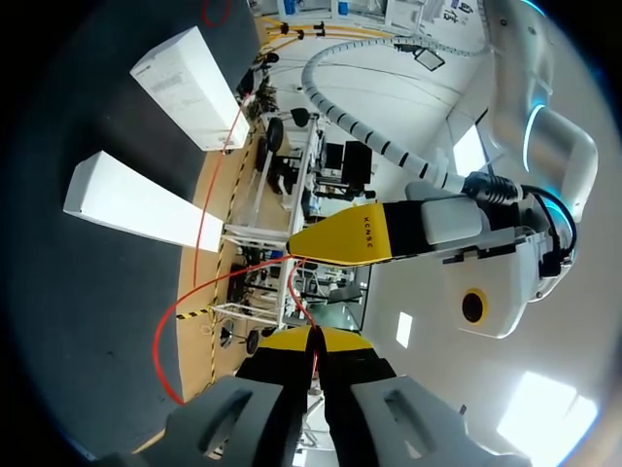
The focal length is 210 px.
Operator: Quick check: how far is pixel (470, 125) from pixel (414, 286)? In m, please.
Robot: 2.72 m
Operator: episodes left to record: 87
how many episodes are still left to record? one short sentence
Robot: There are 87 episodes left to record.
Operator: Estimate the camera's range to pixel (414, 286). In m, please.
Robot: 3.24 m
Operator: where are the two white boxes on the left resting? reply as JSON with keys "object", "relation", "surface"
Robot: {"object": "two white boxes", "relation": "on", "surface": "dark tabletop"}
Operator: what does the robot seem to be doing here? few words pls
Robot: Handling a thin red cord with two grippers
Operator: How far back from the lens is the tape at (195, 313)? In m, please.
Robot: 1.49 m
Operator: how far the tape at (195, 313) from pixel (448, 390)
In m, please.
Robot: 2.76 m
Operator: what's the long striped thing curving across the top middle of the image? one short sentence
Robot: It's a white flexible hose or cable sleeve with dark bands.
